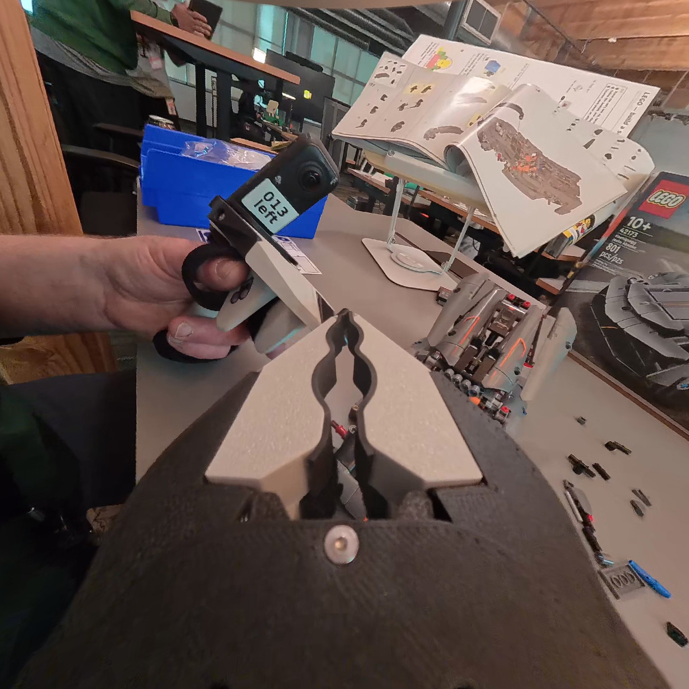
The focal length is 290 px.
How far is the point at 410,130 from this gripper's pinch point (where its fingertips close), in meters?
0.499

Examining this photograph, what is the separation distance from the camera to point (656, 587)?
0.663 ft

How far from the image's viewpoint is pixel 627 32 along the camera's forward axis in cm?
411.3

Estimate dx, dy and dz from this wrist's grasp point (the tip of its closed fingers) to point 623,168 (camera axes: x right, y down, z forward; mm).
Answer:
(423, -253, 286)

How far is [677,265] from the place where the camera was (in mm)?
388

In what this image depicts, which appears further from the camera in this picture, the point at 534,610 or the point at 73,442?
the point at 73,442

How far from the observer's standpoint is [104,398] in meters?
0.385

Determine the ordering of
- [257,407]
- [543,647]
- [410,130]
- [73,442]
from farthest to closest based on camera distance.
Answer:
[410,130] → [73,442] → [257,407] → [543,647]

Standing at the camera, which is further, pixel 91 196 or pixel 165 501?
pixel 91 196

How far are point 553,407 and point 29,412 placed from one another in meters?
0.493

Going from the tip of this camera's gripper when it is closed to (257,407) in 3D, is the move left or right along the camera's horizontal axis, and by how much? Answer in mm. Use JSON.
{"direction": "left", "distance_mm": 25}

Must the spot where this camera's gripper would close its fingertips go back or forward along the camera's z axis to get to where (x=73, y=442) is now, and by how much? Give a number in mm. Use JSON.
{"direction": "forward", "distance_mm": 177}

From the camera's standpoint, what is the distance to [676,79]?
4.694m

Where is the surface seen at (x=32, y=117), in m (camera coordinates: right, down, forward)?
(-0.498, -0.362, 0.461)

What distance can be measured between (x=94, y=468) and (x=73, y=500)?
123mm

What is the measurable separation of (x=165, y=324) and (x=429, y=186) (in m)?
0.468

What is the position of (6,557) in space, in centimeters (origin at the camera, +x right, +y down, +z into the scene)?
(-18.3, 11.5, 15.7)

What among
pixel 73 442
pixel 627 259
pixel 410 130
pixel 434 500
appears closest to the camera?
pixel 434 500

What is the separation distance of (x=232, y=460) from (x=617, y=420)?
47.8cm

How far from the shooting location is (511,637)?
0.132 feet

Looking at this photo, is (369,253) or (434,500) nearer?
(434,500)

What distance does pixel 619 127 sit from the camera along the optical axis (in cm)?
45.1

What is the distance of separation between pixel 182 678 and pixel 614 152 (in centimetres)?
68.4

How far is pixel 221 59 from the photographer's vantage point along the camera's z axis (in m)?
1.402

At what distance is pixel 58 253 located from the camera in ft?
0.684

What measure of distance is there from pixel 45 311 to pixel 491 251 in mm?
2132

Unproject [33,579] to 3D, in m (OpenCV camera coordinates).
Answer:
(-0.177, 0.134, 0.165)
